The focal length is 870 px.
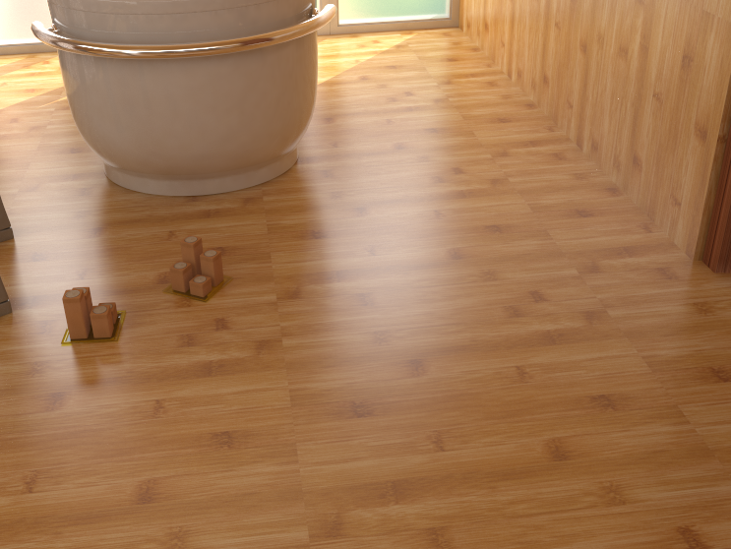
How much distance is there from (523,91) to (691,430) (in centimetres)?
217

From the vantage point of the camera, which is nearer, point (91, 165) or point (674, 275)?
point (674, 275)

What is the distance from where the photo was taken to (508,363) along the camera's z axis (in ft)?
6.83

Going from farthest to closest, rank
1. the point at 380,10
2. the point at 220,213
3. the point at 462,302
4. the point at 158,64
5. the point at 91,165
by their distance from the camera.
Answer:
the point at 380,10 → the point at 91,165 → the point at 220,213 → the point at 158,64 → the point at 462,302

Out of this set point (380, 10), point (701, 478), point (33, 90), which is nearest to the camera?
point (701, 478)

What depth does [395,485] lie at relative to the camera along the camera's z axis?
68.3 inches

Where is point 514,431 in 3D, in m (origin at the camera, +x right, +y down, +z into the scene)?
(0.31, 0.33, 1.88)

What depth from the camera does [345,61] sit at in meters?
4.18

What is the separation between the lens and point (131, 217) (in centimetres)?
275

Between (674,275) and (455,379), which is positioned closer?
(455,379)

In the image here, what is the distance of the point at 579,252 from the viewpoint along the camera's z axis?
2.54m

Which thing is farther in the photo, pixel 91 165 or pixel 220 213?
pixel 91 165

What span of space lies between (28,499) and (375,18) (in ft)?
11.6

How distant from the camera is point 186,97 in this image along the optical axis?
256 cm

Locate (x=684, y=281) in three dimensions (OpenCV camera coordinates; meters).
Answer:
(0.85, 0.02, 2.40)

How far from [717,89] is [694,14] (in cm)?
23

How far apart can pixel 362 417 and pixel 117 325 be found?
723mm

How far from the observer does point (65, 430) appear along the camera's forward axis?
1.87 meters

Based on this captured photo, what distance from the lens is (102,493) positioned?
171cm

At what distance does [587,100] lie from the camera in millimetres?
3099

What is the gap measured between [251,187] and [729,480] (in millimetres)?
1755

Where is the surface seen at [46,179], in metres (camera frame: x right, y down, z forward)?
(-1.12, -0.33, 3.01)

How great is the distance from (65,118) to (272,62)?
133cm
